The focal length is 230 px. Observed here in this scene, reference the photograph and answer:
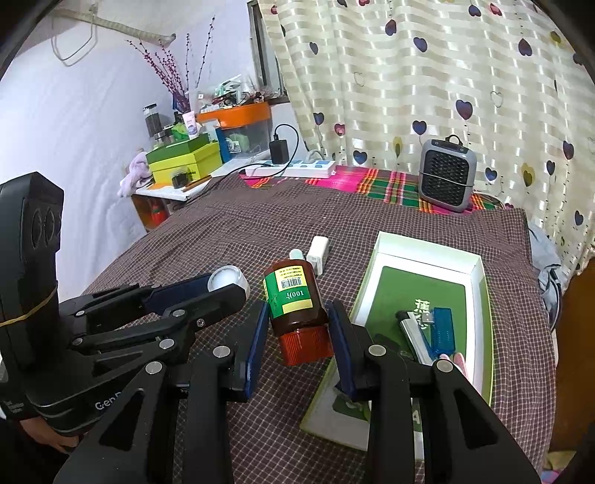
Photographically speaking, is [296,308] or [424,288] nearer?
[296,308]

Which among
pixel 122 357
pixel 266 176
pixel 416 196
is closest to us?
pixel 122 357

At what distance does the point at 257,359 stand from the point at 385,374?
0.048 metres

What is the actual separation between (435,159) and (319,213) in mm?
254

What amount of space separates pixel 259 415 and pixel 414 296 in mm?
205

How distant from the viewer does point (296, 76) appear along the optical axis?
25.12 inches

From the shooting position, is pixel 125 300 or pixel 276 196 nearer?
pixel 125 300

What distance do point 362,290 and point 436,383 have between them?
0.172 metres

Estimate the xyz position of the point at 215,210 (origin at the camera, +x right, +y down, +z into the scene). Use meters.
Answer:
(-0.167, -0.080, 0.451)

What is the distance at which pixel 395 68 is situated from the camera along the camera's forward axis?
1.541ft

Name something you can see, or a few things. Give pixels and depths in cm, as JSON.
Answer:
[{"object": "brown bottle", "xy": [295, 302], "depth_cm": 11.2}, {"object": "open green-lined box", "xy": [480, 267], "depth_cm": 21.3}, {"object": "blue stick", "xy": [442, 331], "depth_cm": 18.1}]

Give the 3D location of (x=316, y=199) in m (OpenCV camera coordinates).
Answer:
(0.039, -0.097, 0.442)

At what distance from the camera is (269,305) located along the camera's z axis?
0.120m

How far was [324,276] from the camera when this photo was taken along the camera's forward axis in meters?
0.285

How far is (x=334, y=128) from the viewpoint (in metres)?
0.730

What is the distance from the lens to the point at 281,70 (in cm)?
64.3

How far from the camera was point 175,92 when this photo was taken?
2.736 feet

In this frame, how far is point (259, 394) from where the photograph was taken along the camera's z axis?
0.576 feet
